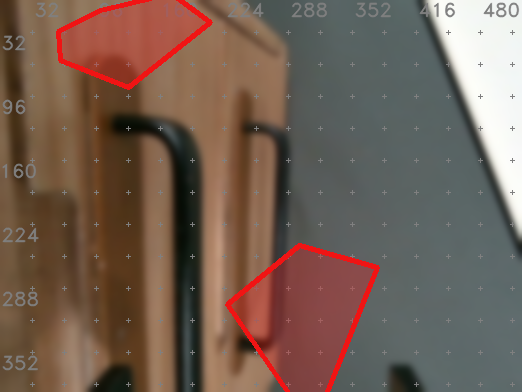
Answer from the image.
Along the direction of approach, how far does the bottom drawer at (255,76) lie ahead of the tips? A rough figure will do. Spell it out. Nineteen centimetres.
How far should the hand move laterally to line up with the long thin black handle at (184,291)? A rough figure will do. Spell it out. Three centimetres left.
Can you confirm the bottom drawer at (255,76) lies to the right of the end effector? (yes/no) No.
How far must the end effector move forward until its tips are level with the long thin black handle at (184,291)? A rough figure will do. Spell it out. One centimetre.
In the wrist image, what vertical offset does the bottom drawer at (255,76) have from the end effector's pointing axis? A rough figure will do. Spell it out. Fourteen centimetres up.
